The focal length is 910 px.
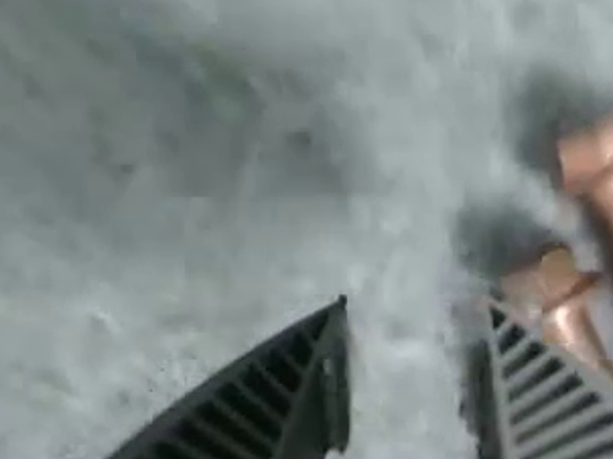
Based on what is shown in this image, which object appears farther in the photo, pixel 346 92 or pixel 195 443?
pixel 346 92

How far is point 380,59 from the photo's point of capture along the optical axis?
160mm

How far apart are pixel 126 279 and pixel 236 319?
21 millimetres

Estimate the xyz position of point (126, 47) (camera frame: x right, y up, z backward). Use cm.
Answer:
(-3.2, 3.3, -16.6)

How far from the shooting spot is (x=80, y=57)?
0.17 meters

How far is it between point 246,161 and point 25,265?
4.4 centimetres

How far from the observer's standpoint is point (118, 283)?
16.8cm

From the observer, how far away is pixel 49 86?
0.554 feet

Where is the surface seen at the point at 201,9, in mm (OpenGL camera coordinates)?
(-19, 39, -164)

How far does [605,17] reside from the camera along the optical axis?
154mm

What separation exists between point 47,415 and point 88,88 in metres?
0.06

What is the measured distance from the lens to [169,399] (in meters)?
0.17

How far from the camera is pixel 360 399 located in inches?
6.37

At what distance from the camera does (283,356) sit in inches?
4.77

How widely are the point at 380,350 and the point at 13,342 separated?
0.218 feet

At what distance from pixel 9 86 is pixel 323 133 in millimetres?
58

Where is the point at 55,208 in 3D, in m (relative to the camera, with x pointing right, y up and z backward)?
(-0.045, 0.004, -0.169)

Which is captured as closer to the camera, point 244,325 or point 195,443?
point 195,443

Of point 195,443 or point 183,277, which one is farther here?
point 183,277

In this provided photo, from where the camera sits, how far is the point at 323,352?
123 millimetres
